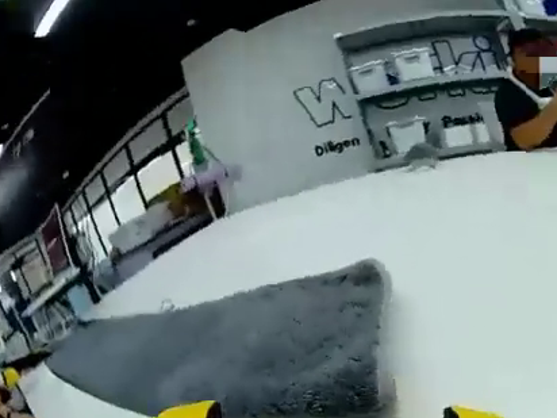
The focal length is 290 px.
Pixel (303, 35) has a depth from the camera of 249.7 cm.
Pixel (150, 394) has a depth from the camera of 22.8 cm.
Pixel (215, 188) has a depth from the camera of 315.0 cm.
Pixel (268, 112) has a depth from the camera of 282.2 cm.
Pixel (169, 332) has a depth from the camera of 36.2 cm.
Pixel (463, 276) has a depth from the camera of 26.7 cm.
